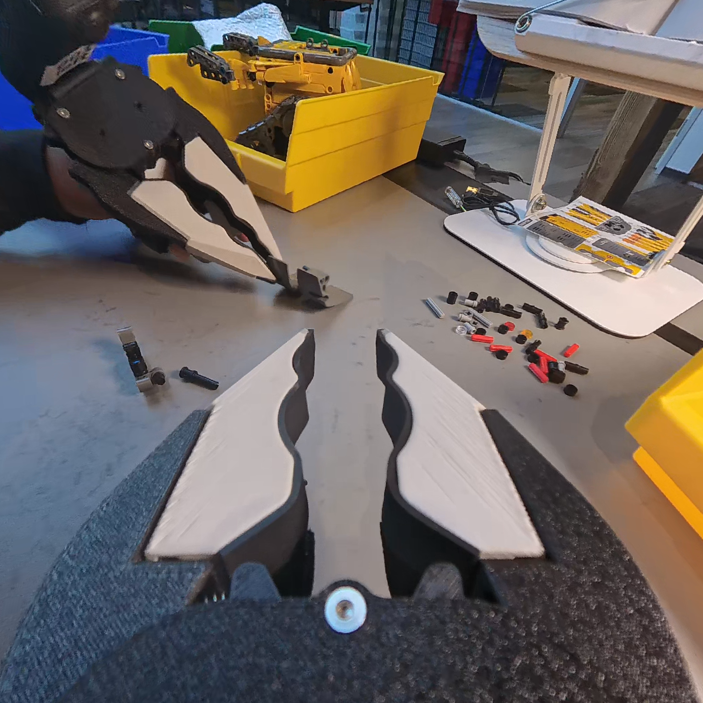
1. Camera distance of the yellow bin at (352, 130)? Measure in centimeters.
40.5cm
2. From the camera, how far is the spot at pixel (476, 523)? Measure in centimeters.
6.6cm
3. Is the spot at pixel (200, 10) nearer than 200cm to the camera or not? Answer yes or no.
no
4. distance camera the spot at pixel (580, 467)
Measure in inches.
8.2in
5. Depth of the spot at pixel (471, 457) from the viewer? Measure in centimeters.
8.0cm
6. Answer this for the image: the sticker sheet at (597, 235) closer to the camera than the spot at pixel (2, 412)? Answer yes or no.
no
